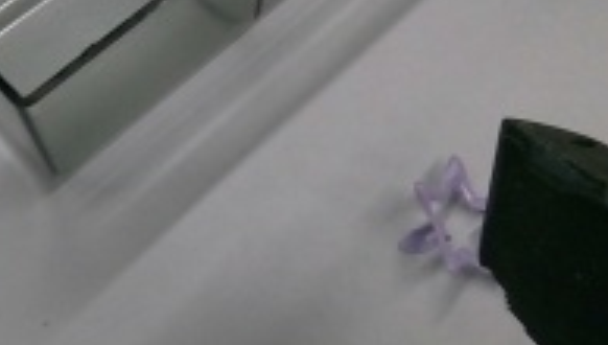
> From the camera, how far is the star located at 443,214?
16.1 centimeters.
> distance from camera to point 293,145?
16.4 centimeters.
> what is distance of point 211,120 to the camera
16.4 centimeters.
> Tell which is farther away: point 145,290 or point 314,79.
Point 314,79.
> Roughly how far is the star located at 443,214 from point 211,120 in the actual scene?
5.7 centimeters.
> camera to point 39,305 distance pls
14.1 centimeters.
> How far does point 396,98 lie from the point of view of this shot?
17.2 centimeters.
